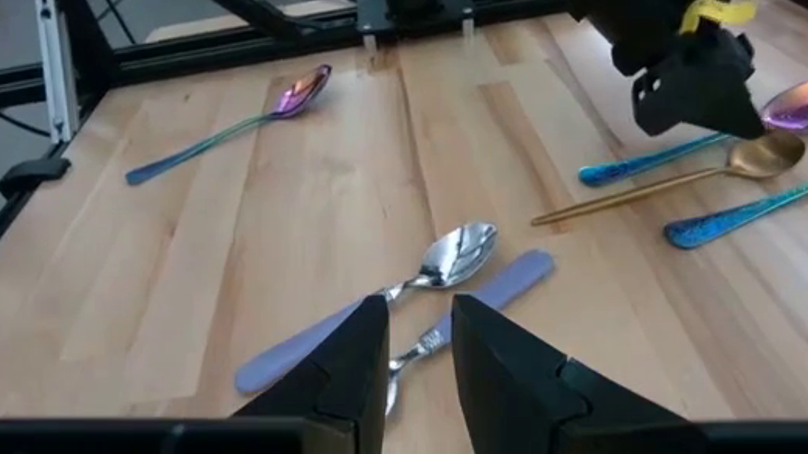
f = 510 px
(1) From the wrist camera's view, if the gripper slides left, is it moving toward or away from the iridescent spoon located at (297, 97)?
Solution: toward
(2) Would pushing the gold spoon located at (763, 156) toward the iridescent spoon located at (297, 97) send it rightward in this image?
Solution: no
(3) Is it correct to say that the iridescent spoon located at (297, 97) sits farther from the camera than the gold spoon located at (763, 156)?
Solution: yes
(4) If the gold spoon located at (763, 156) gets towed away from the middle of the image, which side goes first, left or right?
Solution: right
